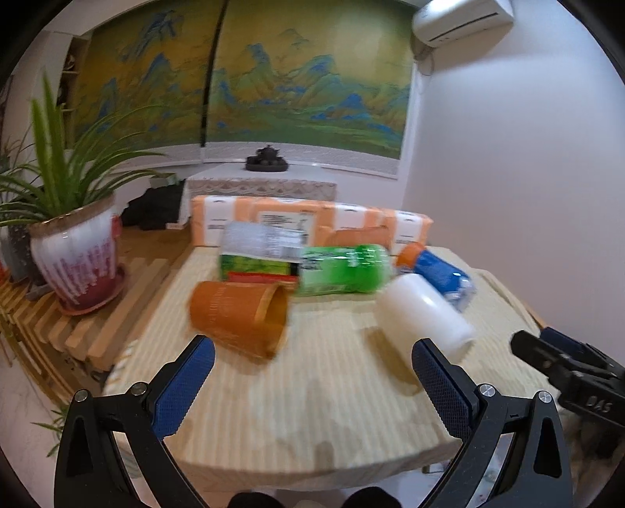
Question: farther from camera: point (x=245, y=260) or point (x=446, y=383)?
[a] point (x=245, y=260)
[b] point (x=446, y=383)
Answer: a

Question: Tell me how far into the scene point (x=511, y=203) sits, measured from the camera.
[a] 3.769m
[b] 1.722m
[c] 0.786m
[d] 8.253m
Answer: c

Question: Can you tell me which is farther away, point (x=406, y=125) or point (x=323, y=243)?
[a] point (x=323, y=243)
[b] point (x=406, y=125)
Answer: b

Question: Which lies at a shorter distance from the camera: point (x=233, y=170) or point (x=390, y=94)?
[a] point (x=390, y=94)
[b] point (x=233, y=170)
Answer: b

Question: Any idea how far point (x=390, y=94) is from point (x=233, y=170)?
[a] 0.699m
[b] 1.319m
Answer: b

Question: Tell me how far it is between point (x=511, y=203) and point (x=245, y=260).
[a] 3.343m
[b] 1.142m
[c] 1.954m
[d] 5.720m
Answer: b

